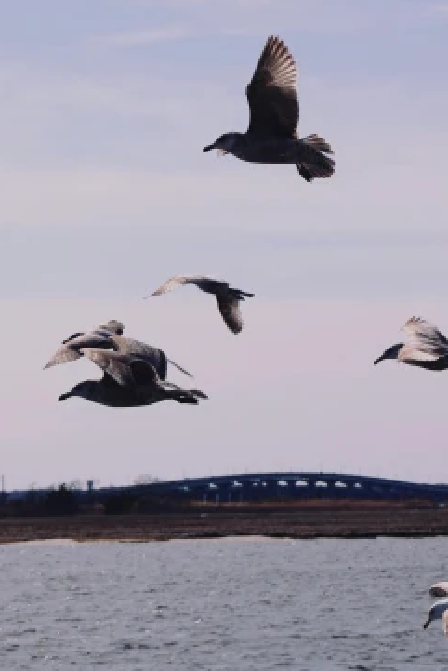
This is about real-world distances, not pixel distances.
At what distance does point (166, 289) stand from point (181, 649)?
39.5 metres

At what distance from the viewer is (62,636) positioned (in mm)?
57293

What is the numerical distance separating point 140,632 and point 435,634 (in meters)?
9.88

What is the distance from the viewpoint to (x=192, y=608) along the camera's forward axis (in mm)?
67155

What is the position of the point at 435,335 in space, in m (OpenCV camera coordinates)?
(1.55, 0.00, 13.75)

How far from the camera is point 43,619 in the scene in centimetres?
6572

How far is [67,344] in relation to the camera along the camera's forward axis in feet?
36.6

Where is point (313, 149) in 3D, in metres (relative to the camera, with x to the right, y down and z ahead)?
(0.60, -1.26, 12.66)

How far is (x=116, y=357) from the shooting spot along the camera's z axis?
35.0 feet

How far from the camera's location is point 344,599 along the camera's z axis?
6936cm

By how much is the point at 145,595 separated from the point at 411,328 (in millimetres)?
64928

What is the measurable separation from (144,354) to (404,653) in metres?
35.9

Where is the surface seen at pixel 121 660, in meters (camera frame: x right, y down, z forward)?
(-2.61, 8.30, 48.16)

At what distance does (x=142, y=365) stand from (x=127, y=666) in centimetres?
3649

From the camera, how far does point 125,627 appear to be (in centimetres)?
5998

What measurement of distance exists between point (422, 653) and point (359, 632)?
705cm

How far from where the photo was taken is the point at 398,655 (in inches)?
1783

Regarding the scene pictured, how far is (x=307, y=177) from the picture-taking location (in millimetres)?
12236
